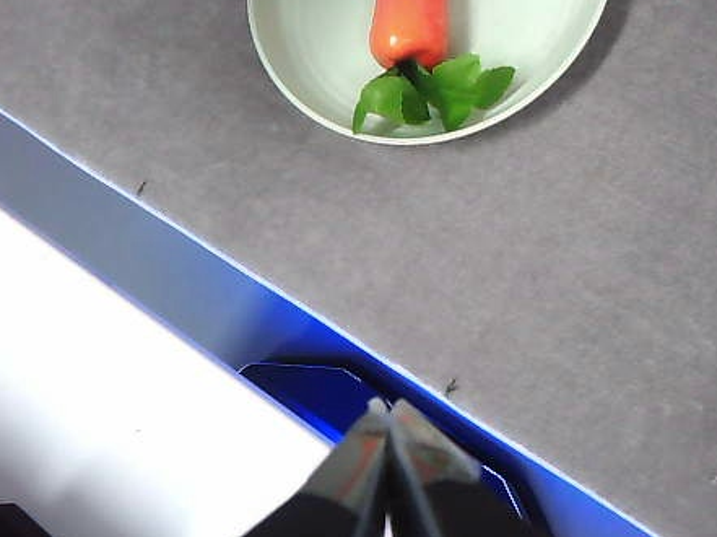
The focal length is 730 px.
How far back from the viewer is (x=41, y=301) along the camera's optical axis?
1.493ft

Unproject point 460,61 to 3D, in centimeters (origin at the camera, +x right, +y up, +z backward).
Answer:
(5.0, 10.2, -36.0)

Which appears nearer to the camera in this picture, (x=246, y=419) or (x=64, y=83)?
(x=246, y=419)

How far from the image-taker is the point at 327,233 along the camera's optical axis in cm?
40.4

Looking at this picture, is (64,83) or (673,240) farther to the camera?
(64,83)

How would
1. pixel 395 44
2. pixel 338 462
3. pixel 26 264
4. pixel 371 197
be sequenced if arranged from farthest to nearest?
pixel 26 264, pixel 371 197, pixel 395 44, pixel 338 462

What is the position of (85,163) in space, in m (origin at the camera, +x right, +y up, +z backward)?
(-0.165, 0.063, -0.454)

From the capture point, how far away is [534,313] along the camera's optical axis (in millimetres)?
365

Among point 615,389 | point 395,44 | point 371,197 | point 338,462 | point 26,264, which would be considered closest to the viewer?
point 338,462

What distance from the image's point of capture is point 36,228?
0.476 meters

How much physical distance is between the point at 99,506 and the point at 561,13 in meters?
0.364

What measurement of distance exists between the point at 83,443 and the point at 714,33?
40.1 centimetres

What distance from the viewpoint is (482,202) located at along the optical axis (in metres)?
0.385

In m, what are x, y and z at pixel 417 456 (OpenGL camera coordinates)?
(0.009, -0.028, -0.107)

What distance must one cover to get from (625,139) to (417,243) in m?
0.119

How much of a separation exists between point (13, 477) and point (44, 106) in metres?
0.224

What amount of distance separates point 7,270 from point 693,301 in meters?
0.398

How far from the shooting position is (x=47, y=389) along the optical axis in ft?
1.416

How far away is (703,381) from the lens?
13.23 inches

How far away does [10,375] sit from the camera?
43.9 cm

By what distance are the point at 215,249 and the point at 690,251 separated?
0.824 feet

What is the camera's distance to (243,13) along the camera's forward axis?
0.450m

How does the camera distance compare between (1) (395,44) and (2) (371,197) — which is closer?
(1) (395,44)
